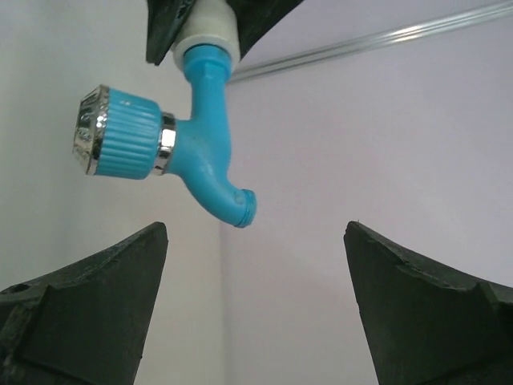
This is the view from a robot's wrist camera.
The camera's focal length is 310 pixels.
[request] To place a caption next to the handle outside the gap between the handle and the gripper, should it sit to the right or left of the handle?
[reply] left
[request] After a horizontal flip (left swapped with right), which half of the image would the handle be in, left or right?
[reply] right
[request] Cropping slivers off the image's lower edge, which object is lost sooner, the spout or the handle?
[reply] the spout
